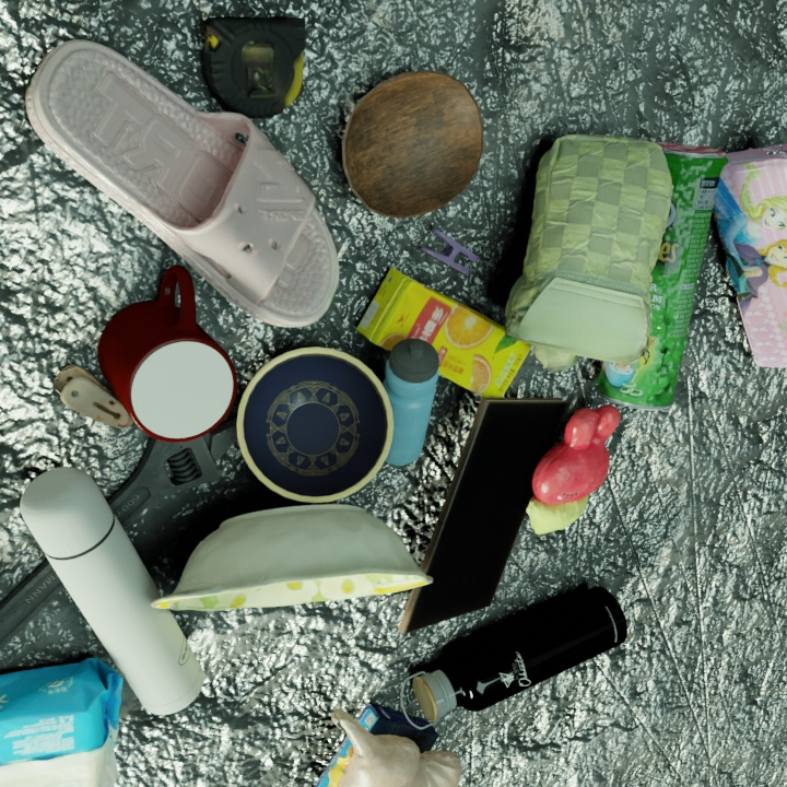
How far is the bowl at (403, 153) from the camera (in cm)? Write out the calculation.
Edge pixels: (412, 72), (412, 217)
Physical span across the view ≈ 10.5 cm
Span in the image = 217 − 72 = 145 px
Focal length ≈ 1000 px
Depth = focal length × physical span ÷ span in the image = 1000 × 10.5 ÷ 145 = 72.4 cm
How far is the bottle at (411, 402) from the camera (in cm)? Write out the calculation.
Edge pixels: (414, 338), (402, 465)
Physical span across the view ≈ 9.8 cm
Span in the image = √((414 − 402)² + (465 − 338)²) = 128 px
Depth = focal length × physical span ÷ span in the image = 1000 × 9.8 ÷ 128 = 76.6 cm
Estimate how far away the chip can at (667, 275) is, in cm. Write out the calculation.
Edge pixels: (693, 147), (632, 406)
Physical span across the view ≈ 22.7 cm
Span in the image = √((693 − 632)² + (406 − 147)²) = 266 px
Depth = focal length × physical span ÷ span in the image = 1000 × 22.7 ÷ 266 = 85.3 cm
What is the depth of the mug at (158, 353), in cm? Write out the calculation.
Edge pixels: (136, 303), (200, 436)
Physical span across the view ≈ 9.9 cm
Span in the image = √((200 − 136)² + (436 − 303)²) = 148 px
Depth = focal length × physical span ÷ span in the image = 1000 × 9.9 ÷ 148 = 66.9 cm
